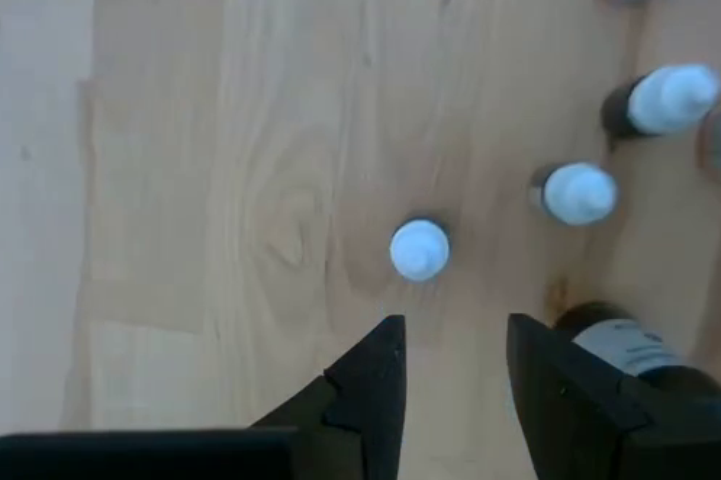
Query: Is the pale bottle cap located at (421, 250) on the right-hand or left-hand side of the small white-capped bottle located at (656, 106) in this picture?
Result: left
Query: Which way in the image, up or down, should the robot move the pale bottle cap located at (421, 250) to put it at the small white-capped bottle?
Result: up
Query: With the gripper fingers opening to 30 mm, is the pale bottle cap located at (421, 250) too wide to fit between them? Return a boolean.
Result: false
